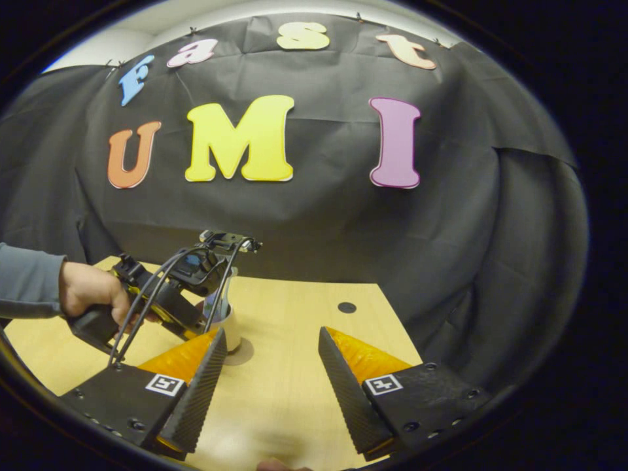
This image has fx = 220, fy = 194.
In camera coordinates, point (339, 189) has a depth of 561 millimetres.
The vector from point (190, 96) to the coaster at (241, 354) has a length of 922 millimetres.
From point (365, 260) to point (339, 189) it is 261 millimetres.
